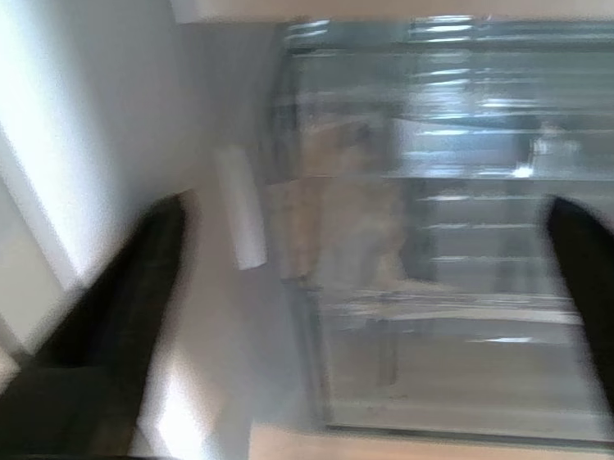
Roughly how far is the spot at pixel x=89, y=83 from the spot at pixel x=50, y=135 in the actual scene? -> 13 millimetres.
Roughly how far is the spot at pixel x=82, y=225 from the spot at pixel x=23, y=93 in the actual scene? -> 29 millimetres.
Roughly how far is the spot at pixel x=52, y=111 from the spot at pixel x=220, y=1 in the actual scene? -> 46 millimetres.
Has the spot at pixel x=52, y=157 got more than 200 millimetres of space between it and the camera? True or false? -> False.
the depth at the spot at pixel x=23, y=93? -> 100 millimetres.
